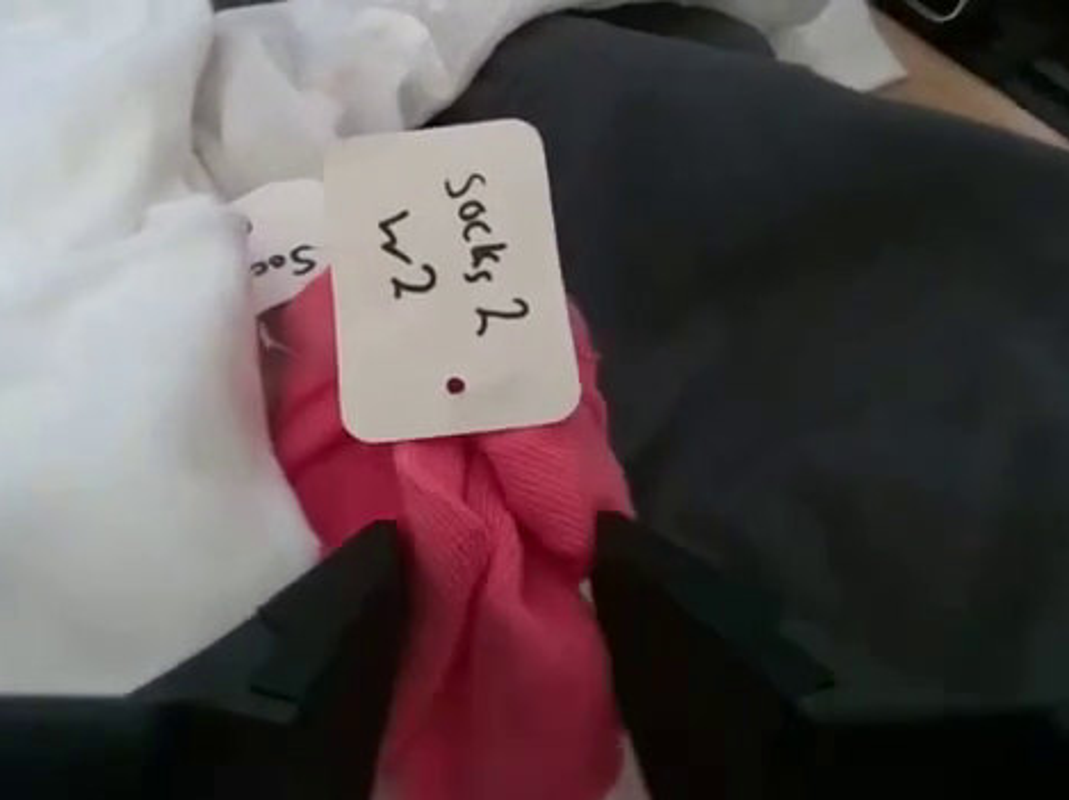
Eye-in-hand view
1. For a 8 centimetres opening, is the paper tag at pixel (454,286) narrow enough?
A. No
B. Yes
B.
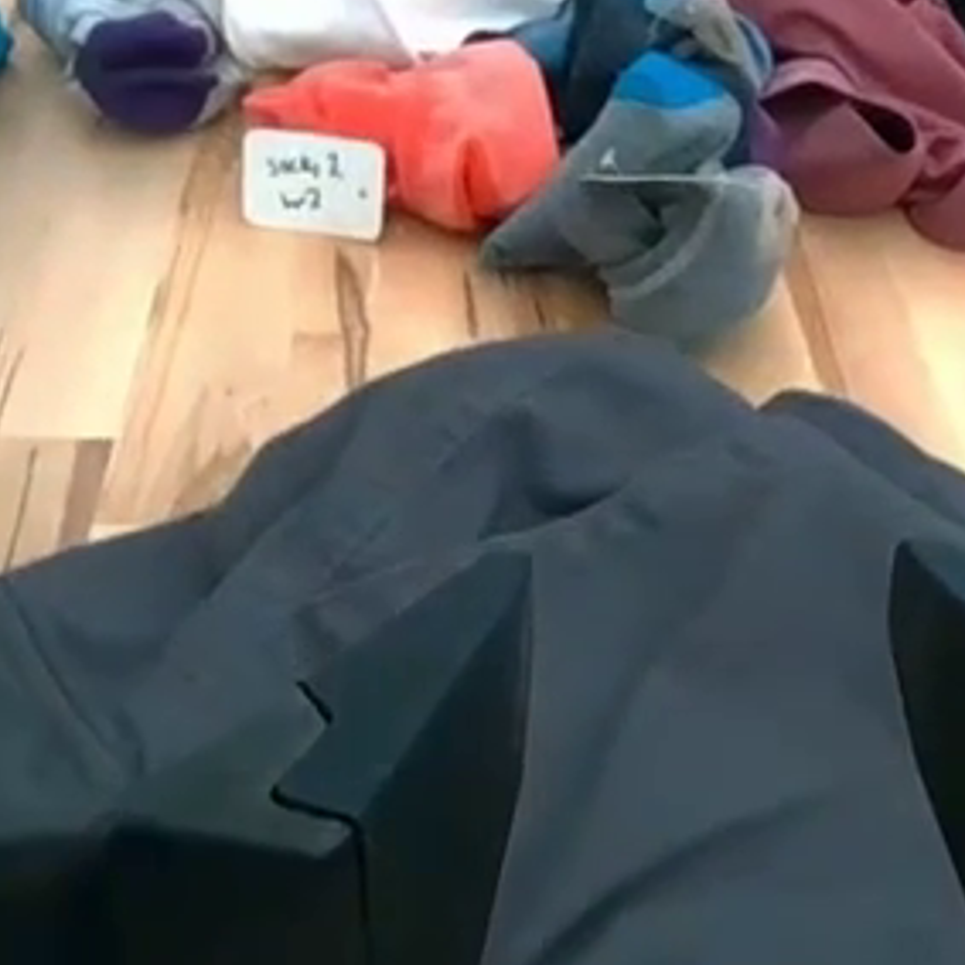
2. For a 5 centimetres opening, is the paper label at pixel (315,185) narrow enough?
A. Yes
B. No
A.
